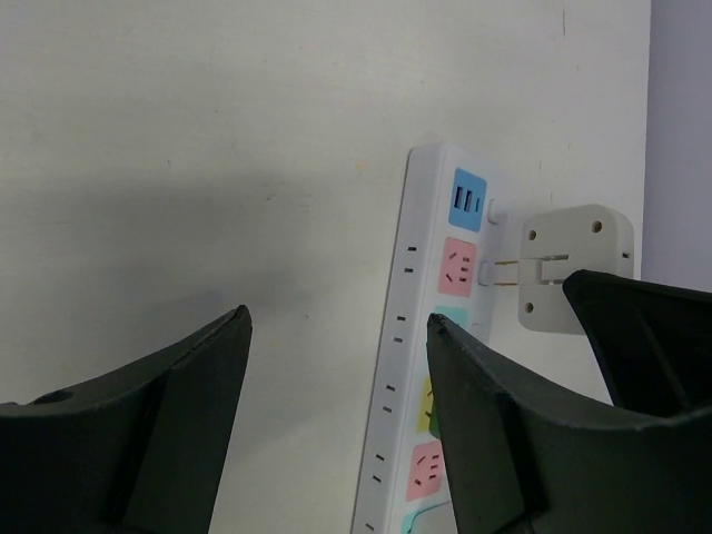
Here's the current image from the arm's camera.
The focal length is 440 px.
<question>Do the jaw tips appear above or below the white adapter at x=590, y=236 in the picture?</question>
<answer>below</answer>
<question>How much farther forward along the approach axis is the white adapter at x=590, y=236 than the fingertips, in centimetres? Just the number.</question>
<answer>6.5</answer>
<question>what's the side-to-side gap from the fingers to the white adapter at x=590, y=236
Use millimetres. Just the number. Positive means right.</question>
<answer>+119</answer>
